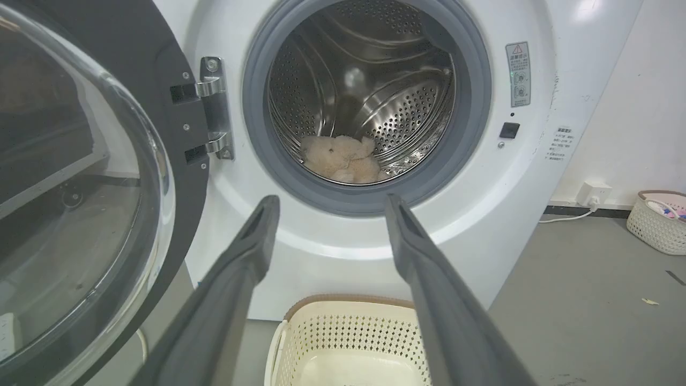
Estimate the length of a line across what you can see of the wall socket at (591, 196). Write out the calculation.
Physical size: about 10.1 cm
Endpoints: (587, 206), (599, 182)
Apparent size = sqrt((599 - 587)^2 + (206 - 182)^2) = 27 px
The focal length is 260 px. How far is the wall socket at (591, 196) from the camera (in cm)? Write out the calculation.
Distance from the camera = focal length * physical size / apparent size = 260 * 10.1 / 27 = 97.3 cm
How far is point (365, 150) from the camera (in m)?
0.604
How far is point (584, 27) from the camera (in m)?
0.285
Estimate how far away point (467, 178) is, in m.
0.406
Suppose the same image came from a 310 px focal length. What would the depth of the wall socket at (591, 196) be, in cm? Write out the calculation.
Distance from the camera = focal length * physical size / apparent size = 310 * 10.1 / 27 = 116.0 cm
